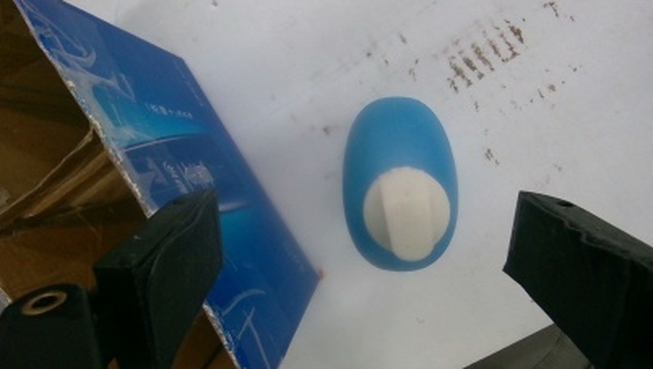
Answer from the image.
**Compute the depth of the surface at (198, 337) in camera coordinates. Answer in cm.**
I'd estimate 28.8 cm.

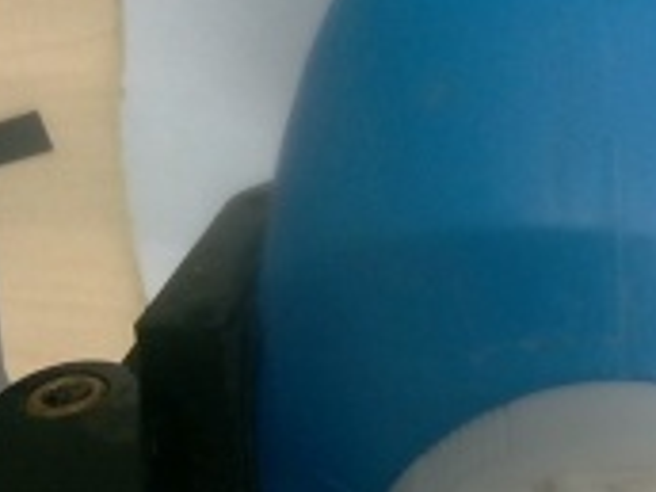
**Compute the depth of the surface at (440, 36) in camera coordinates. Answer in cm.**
I'd estimate 7.3 cm.

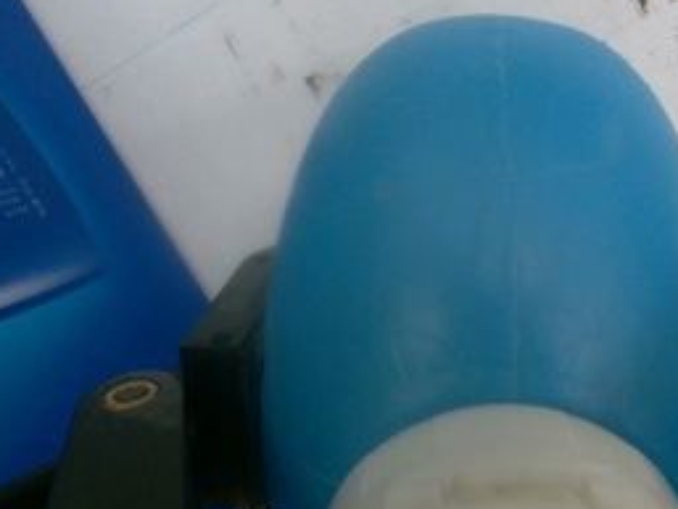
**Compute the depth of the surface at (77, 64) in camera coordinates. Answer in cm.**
I'd estimate 22.2 cm.

